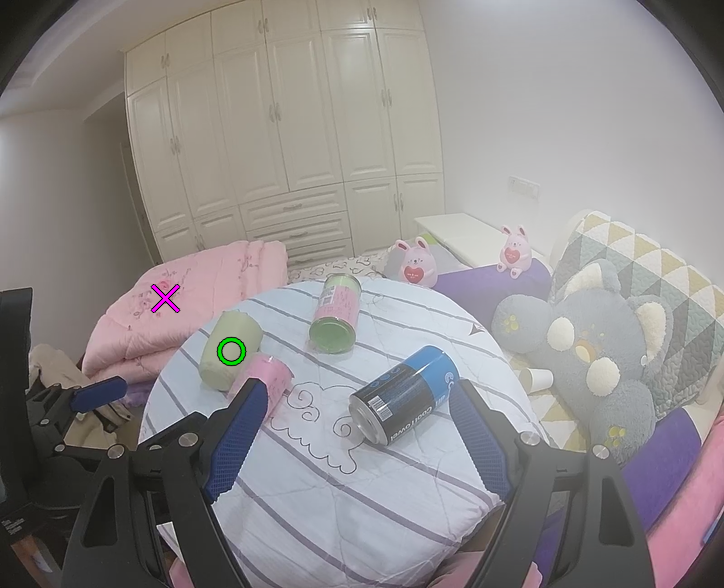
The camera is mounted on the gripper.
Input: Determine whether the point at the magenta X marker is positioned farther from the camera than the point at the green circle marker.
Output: Yes.
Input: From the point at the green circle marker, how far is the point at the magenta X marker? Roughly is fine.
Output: 94 cm.
